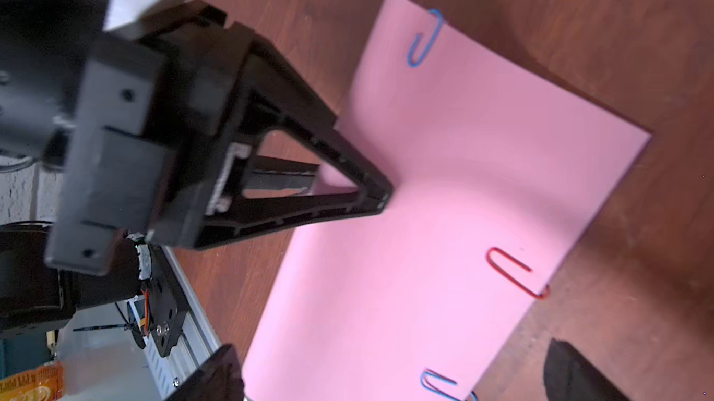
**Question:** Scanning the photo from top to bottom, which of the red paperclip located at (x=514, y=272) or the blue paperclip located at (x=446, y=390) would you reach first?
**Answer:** the red paperclip

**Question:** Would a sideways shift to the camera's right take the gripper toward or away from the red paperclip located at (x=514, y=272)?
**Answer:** toward

